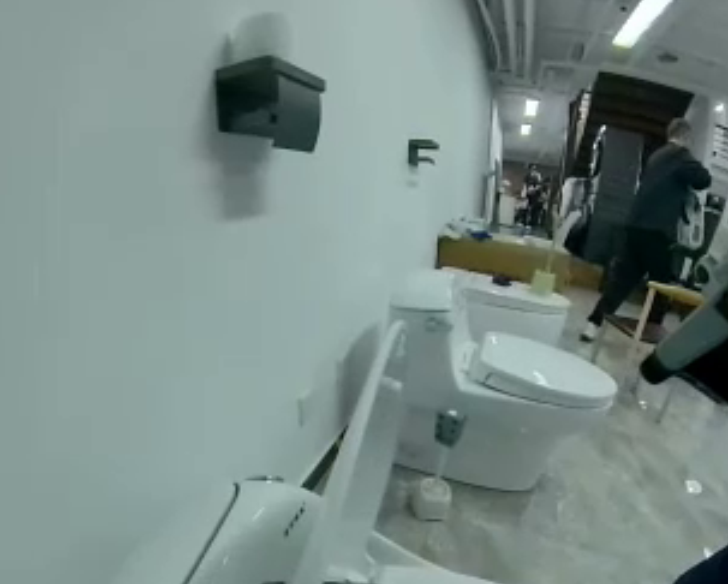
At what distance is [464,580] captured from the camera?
0.404 metres

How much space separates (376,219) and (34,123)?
110.5 centimetres

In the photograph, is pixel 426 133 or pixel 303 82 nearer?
pixel 303 82

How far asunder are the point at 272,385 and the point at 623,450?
165.3 cm

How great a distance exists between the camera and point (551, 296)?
186.9cm

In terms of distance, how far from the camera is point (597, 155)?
5250mm

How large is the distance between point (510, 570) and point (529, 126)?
6.424 metres

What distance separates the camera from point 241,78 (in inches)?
21.45

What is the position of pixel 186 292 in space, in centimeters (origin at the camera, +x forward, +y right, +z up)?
(53.0, -27.1, 1.1)

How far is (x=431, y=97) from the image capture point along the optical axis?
6.479 ft

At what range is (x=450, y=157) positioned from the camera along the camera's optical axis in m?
2.594

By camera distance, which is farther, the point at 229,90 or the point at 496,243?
the point at 496,243

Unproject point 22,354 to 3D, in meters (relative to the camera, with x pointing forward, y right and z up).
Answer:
(0.287, -0.361, -0.041)

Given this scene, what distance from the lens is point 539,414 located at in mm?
1002

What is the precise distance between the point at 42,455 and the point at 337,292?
2.843 ft

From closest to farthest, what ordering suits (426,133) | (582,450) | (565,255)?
(582,450)
(426,133)
(565,255)

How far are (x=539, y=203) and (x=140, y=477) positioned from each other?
6.456 m

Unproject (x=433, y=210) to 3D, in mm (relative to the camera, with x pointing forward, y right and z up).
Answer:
(2264, 413, 490)

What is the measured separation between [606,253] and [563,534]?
507.9cm

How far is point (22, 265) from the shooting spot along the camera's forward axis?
0.963 feet

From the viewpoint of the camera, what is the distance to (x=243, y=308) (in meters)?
0.671

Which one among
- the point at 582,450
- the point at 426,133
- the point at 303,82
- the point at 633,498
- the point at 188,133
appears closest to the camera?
the point at 188,133

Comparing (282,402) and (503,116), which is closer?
(282,402)
